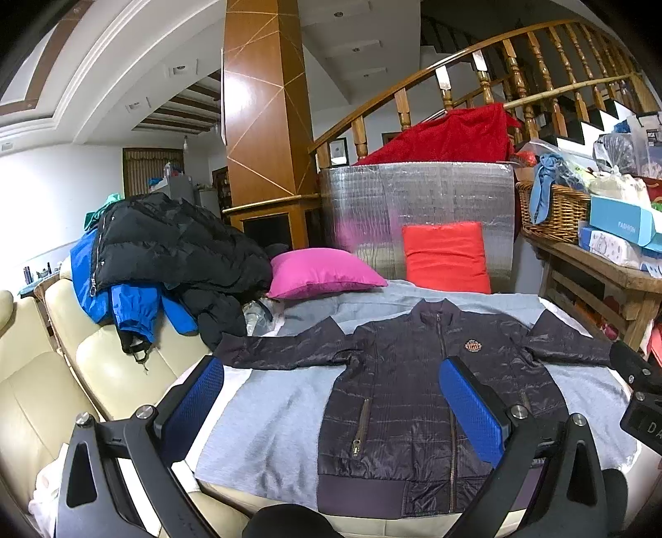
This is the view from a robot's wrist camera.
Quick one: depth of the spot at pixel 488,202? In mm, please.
1011 mm.
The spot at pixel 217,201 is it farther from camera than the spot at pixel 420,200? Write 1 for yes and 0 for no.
1
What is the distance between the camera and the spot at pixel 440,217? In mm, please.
Roughly 1130 mm from the viewpoint.
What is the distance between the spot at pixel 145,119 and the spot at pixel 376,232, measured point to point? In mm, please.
Just about 3781 mm.
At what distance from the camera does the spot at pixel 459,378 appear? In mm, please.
It's 89 mm away.
